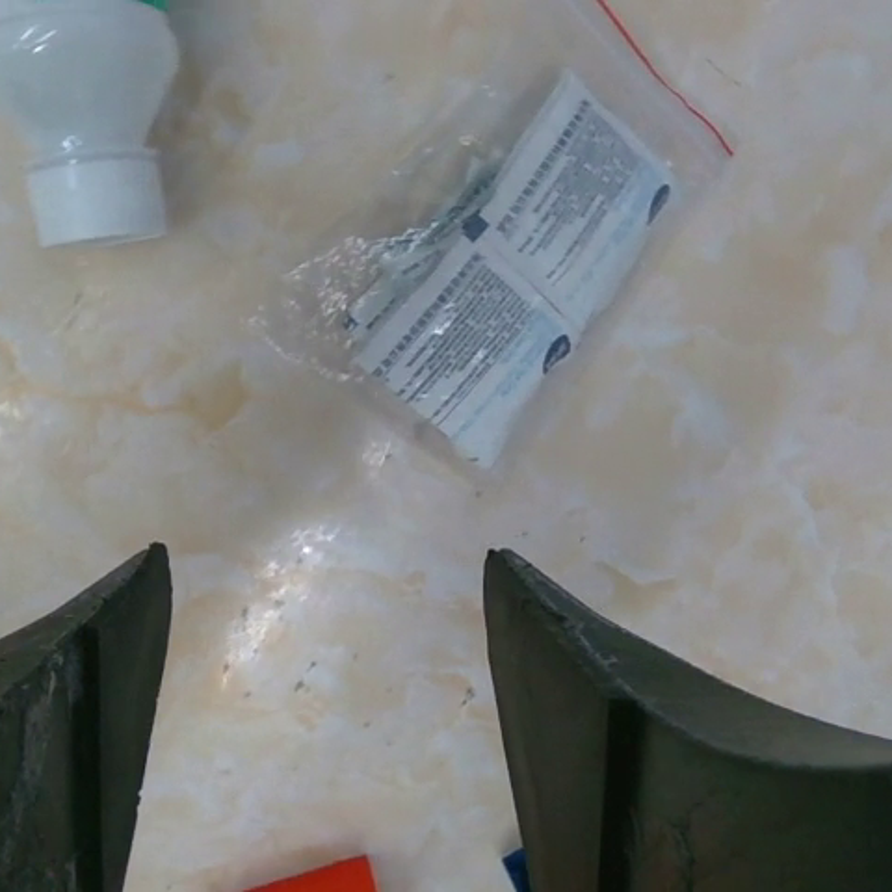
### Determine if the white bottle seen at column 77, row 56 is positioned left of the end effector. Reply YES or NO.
YES

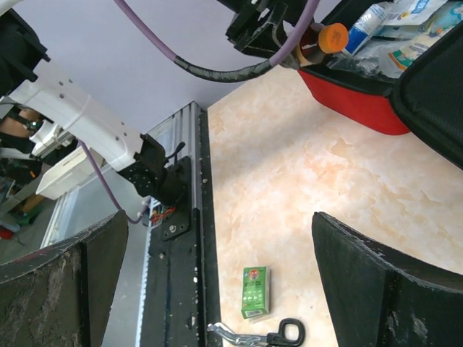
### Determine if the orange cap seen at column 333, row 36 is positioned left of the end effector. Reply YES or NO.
NO

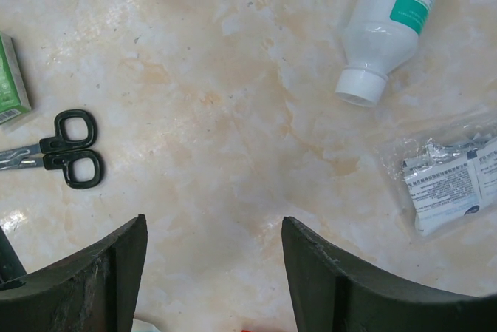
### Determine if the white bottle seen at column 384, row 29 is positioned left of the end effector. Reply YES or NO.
NO

